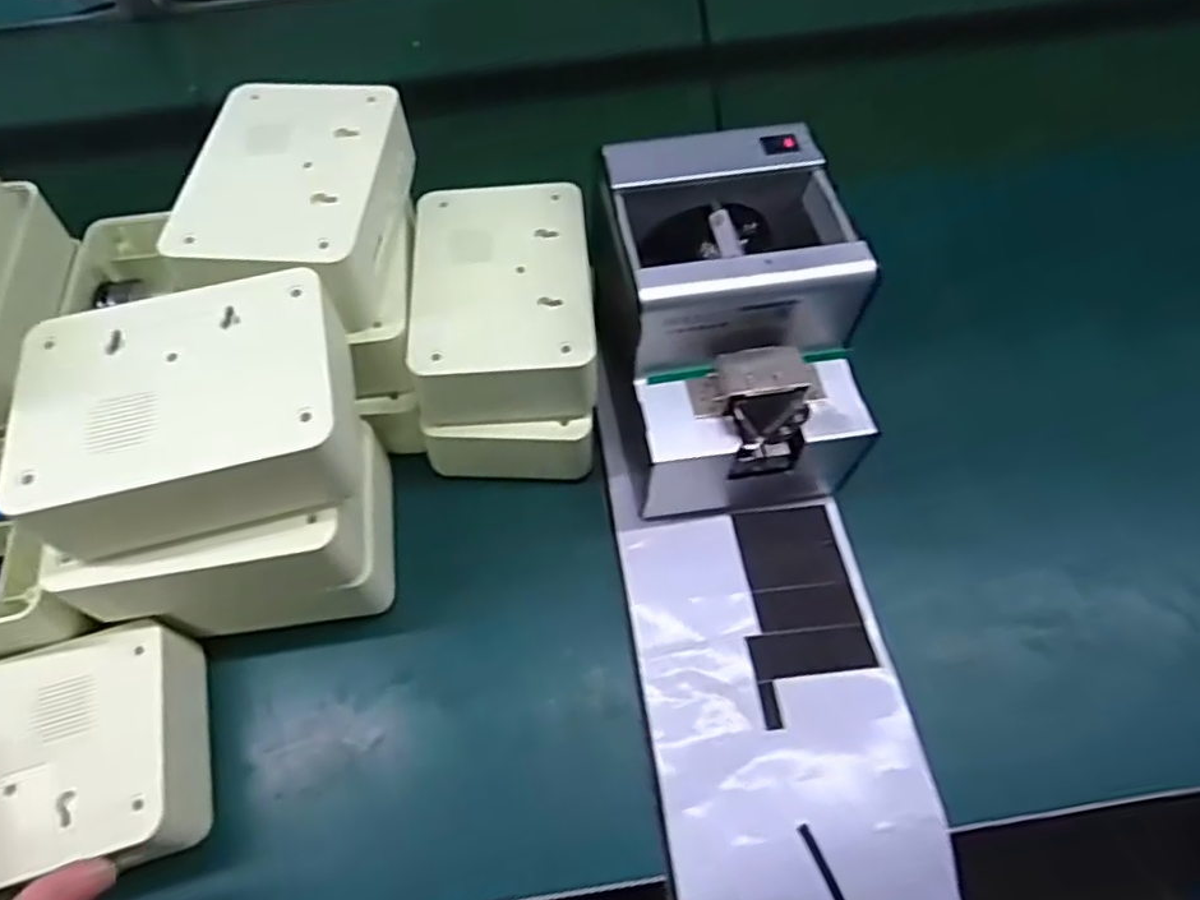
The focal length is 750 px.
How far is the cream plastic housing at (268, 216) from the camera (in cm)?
42.7
